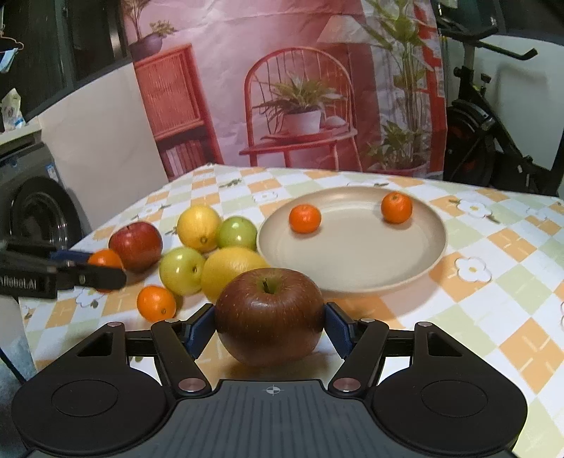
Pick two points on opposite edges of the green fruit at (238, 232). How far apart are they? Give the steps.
Actual size ≈ 4.1 cm
Edges: (219, 231), (256, 234)
Size in pixels = √((256 - 219)² + (234 - 231)²) = 37 px
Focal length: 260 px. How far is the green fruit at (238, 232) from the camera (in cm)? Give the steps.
Depth = focal length · actual size / size in pixels = 260 · 4.1 / 37 = 28.8 cm
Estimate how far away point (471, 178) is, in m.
0.978
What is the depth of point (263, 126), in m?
0.861
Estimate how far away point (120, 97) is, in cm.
92.4
